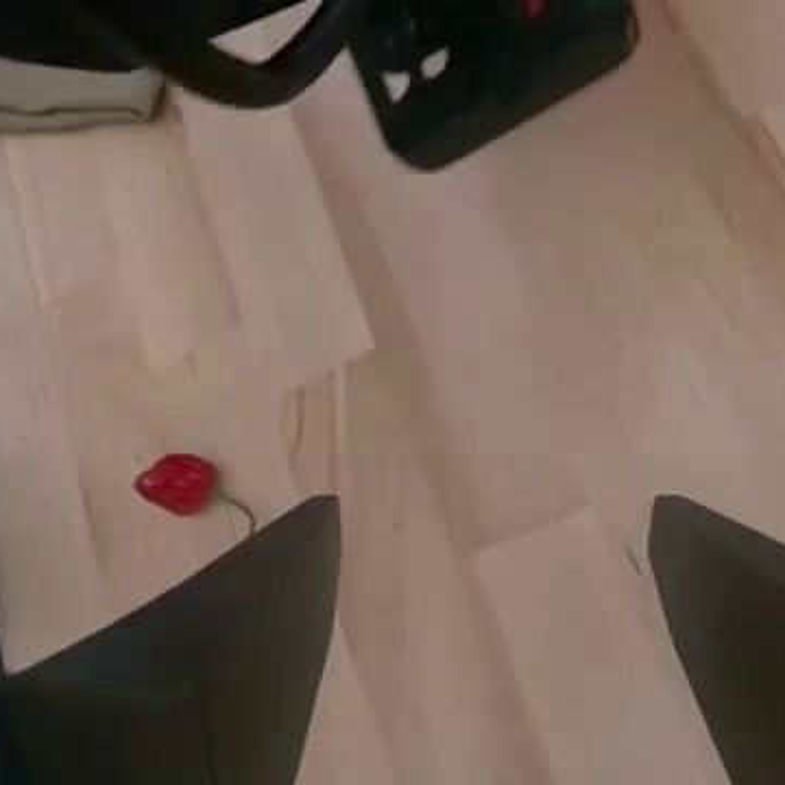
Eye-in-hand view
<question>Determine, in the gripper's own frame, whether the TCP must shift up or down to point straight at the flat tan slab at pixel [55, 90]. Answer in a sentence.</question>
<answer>To aim directly at the flat tan slab at pixel [55, 90], the end effector must shift, in its own frame, up.</answer>
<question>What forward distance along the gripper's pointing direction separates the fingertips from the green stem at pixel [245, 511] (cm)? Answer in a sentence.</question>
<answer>The forward offset of the green stem at pixel [245, 511] from the gripper's fingertips along the gripper's axis is 12.8 cm.</answer>
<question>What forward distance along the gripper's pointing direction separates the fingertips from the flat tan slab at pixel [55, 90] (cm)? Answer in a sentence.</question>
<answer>The forward offset of the flat tan slab at pixel [55, 90] from the gripper's fingertips along the gripper's axis is 24.6 cm.</answer>
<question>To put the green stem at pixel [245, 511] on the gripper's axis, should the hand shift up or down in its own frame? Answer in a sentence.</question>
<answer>In the gripper's frame, pointing straight at the green stem at pixel [245, 511] requires the gripper to move down.</answer>
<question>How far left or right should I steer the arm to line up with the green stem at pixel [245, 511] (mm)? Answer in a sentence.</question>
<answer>The TCP must translate sideways to align with the green stem at pixel [245, 511], by 81 mm left.</answer>
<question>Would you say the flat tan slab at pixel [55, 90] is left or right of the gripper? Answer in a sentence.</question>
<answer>For alignment with the flat tan slab at pixel [55, 90], the direction of travel is left.</answer>
